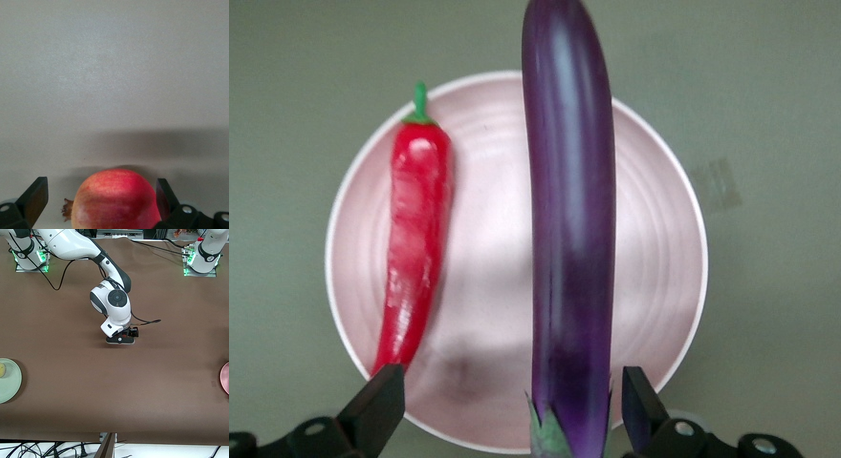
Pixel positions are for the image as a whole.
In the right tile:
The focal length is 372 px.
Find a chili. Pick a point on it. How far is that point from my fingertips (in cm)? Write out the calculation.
Where the fingertips would meet: at (514, 373), depth ≈ 16.4 cm
Chili: at (416, 244), depth ≈ 19.3 cm
Ahead = object depth - fingertip depth = 19.3 - 16.4 = 2.9 cm
Right of the fingertips ≈ -5.3 cm
Down from the fingertips ≈ -5.6 cm
Straight-line distance = sqrt(ahead^2 + right^2 + down^2) = sqrt(2.9^2 + (-5.3)^2 + (-5.6)^2) = 8.2 cm
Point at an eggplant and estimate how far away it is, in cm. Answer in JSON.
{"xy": [571, 239], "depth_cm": 16.0}
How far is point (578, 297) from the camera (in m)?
0.159
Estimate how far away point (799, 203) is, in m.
0.209
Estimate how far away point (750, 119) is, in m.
0.209
